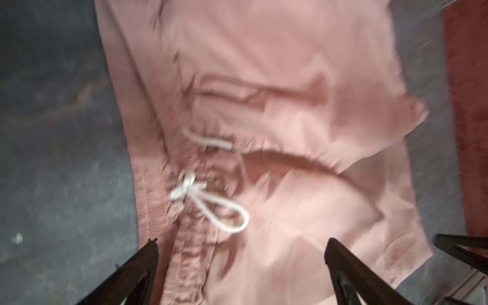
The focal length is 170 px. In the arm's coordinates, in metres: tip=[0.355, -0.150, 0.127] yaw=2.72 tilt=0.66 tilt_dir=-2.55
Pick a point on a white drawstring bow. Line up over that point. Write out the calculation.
White drawstring bow: at (211, 208)
Where the gripper would land: (207, 212)
Error right in the image ≈ 0.005 m
Error up in the image ≈ 0.002 m
Image right, in the arm's axes = (cos(yaw), sin(yaw)) = (cos(2.72), sin(2.72)) = (-0.912, 0.409)
Image up, in the arm's axes = (-sin(yaw), cos(yaw)) = (-0.409, -0.912)
Move = error right × image right + error up × image up = 0.005 × (-0.912, 0.409) + 0.002 × (-0.409, -0.912) = (-0.005, 0.000) m
New position = tip + move = (0.355, -0.150) + (-0.005, 0.000) = (0.350, -0.150) m
Distance to move = √((-0.005)² + 0.000²) = 0.005 m
Lined up already (within 0.02 m)? 0.005 < 0.02, so yes
